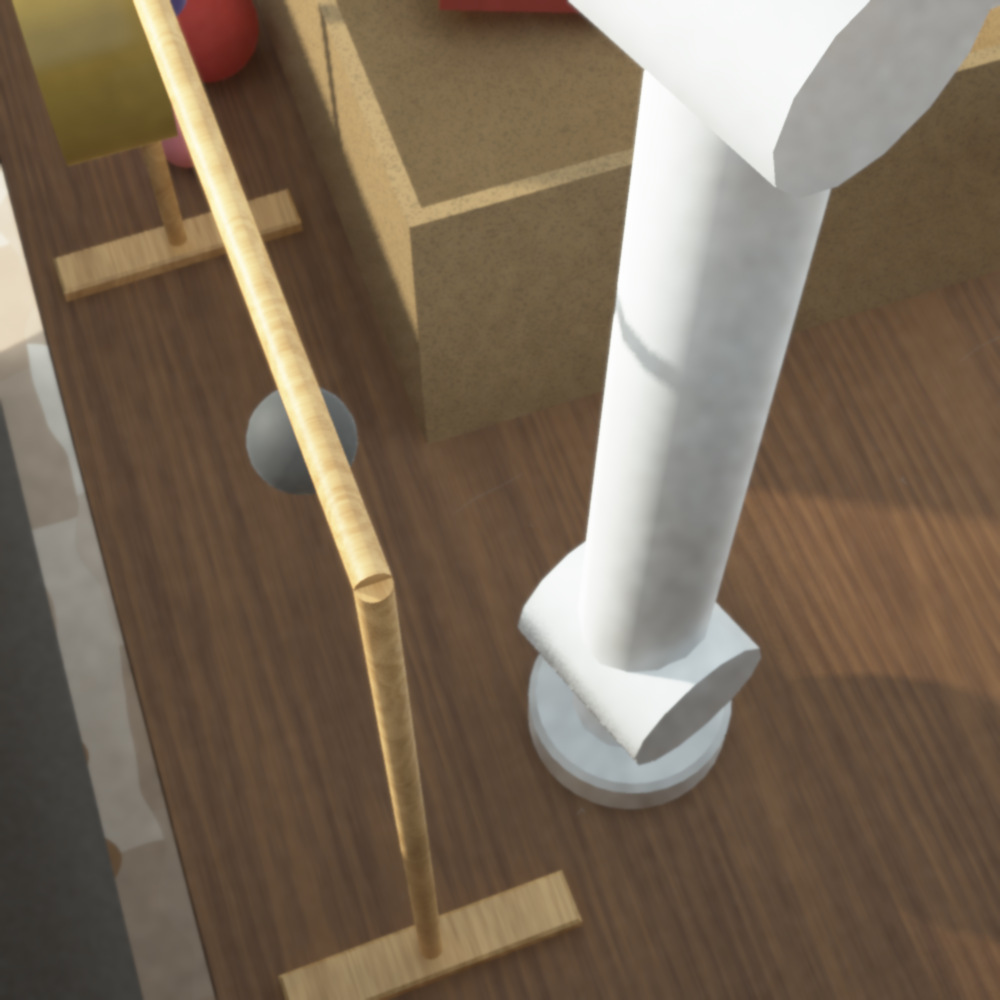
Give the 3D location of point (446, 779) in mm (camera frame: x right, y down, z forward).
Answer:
(-30, 156, 977)

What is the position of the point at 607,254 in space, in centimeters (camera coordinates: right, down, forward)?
(6.0, -13.6, 96.8)

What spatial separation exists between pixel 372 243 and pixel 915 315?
0.355 metres

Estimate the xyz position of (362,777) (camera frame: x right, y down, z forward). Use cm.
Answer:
(-7.7, 15.5, 97.8)

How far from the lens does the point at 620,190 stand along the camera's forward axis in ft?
3.020

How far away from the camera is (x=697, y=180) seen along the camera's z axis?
537 mm

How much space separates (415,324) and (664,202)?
0.425 meters

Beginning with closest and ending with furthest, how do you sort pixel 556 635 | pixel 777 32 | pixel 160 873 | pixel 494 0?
1. pixel 777 32
2. pixel 556 635
3. pixel 494 0
4. pixel 160 873

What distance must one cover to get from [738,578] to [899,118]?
0.547 meters

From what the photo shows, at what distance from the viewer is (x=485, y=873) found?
95.1 centimetres

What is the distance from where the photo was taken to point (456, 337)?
0.987 m

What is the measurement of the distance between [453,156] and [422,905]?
555 millimetres

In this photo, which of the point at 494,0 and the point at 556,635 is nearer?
the point at 556,635

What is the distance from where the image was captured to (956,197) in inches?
41.07

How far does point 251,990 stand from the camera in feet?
3.026

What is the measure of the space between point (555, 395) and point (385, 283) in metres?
0.128

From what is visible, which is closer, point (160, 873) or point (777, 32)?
point (777, 32)

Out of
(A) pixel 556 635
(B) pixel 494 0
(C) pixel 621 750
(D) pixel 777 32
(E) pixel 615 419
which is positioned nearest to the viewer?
(D) pixel 777 32

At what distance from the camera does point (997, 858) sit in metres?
0.954

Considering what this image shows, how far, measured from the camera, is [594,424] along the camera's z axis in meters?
1.086

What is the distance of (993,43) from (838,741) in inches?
16.95

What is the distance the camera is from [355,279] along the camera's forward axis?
113.9cm
